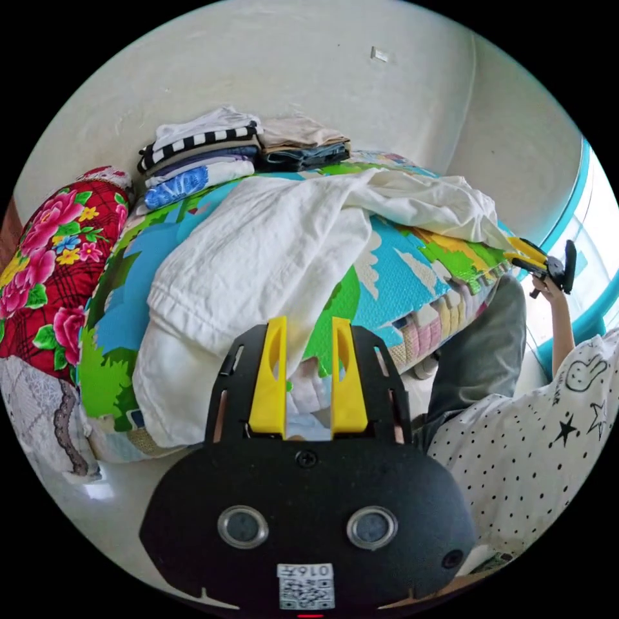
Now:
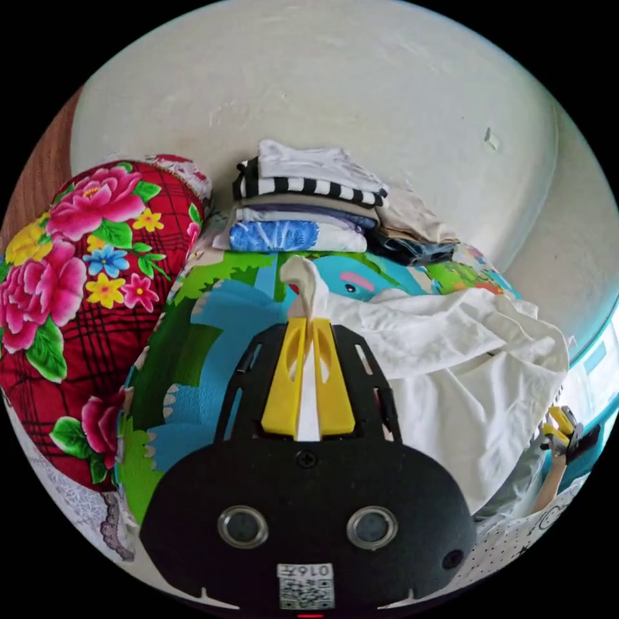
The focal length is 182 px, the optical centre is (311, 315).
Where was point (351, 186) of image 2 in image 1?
[223, 129]
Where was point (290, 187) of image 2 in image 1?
[175, 149]
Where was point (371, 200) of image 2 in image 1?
[244, 132]
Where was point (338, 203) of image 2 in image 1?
[217, 145]
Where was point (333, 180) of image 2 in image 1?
[206, 131]
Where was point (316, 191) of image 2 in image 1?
[196, 143]
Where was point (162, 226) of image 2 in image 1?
[97, 213]
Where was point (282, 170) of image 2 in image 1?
[168, 141]
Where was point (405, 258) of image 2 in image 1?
[293, 166]
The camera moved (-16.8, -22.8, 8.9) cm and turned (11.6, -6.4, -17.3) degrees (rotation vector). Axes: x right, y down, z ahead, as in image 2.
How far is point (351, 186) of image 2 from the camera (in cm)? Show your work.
In image 1: (223, 129)
Lens distortion: too large to triangulate
Estimated depth ≈ 42.3 cm
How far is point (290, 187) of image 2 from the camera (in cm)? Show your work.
In image 1: (175, 149)
Lens distortion: too large to triangulate
Estimated depth ≈ 37.6 cm
